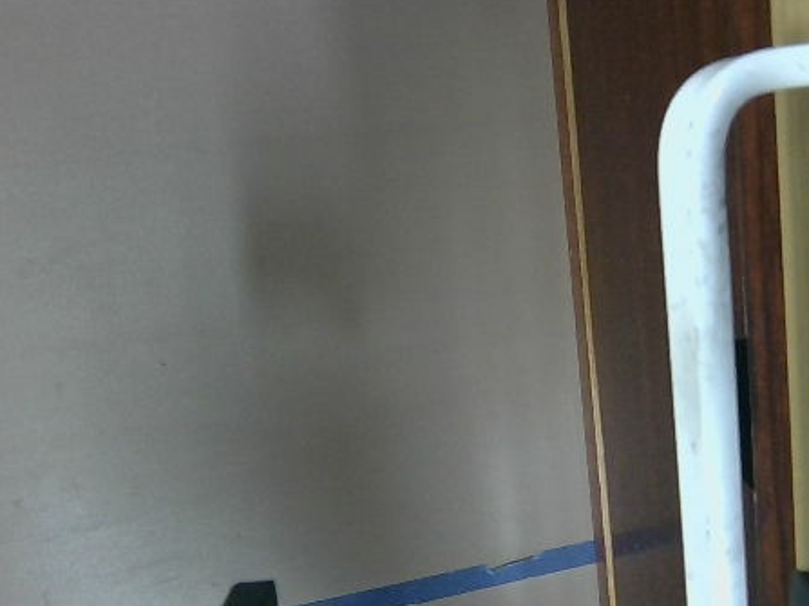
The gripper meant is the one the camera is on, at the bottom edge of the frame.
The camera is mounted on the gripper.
- How far is the handle from the fingertips, broken down into sideways, up-down and forward-back in millimetres?
- Move the gripper 30 mm to the right, 92 mm up and 2 mm back.
